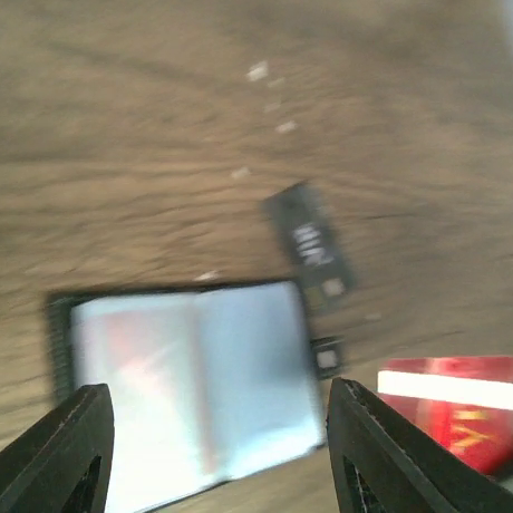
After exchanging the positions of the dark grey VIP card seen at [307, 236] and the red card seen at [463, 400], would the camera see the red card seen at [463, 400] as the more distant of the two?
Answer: yes
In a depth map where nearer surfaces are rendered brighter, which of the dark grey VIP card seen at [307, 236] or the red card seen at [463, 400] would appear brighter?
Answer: the red card
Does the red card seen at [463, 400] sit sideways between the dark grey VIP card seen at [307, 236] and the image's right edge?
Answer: yes
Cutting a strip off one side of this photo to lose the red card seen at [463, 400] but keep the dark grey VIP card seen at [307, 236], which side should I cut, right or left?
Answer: right
